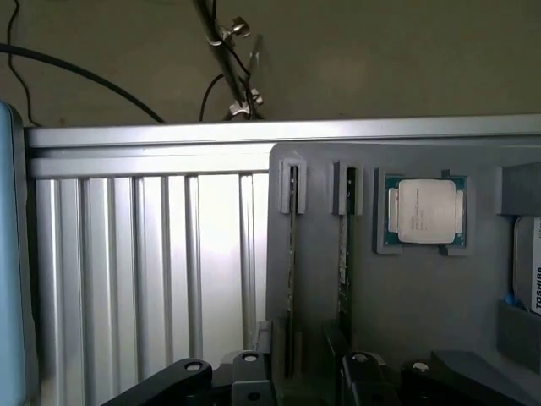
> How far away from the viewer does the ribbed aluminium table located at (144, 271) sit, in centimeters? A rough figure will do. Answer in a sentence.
Relative to the camera, the ribbed aluminium table located at (144, 271) sits at a depth of 25 centimeters.
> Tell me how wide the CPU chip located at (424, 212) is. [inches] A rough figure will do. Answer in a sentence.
For the CPU chip located at (424, 212), the width is 2 inches.
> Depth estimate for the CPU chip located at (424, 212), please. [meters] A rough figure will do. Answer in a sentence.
The estimated depth of the CPU chip located at (424, 212) from the camera is 0.22 meters.
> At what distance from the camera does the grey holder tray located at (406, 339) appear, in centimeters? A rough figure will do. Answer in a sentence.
Measured from the camera, the grey holder tray located at (406, 339) is 23 centimeters away.
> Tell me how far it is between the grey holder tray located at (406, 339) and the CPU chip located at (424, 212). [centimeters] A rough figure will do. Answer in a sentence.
From the grey holder tray located at (406, 339) to the CPU chip located at (424, 212) it is 9 centimeters.
